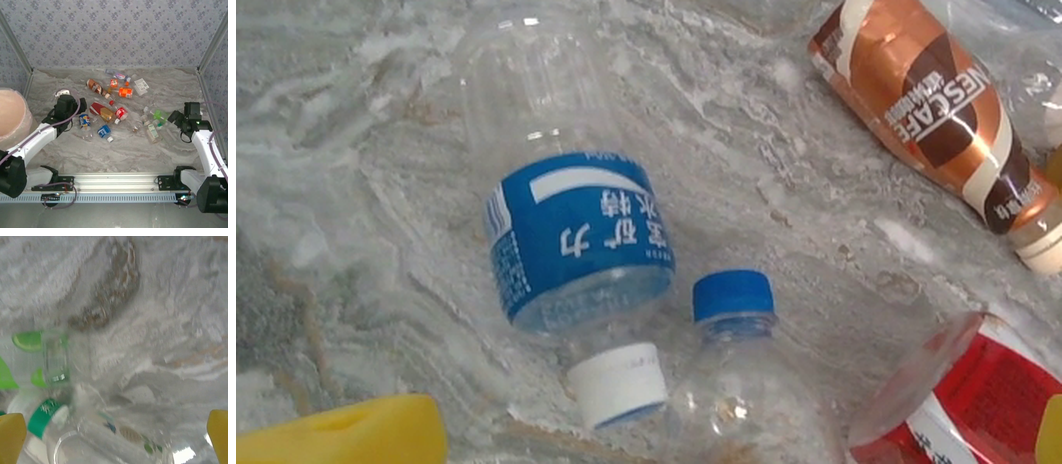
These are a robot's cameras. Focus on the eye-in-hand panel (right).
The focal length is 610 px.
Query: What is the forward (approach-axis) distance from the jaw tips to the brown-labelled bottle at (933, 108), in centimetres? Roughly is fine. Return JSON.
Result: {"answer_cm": 20}
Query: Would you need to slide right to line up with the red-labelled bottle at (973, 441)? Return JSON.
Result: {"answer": true}
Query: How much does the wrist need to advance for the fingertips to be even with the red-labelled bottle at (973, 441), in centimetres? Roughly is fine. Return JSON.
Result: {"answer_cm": 7}
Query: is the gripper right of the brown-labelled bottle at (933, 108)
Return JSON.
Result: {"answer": false}
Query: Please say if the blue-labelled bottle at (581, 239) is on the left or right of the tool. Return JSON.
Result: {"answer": "left"}
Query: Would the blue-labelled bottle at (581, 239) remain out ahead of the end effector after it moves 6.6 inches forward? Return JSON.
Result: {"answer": false}
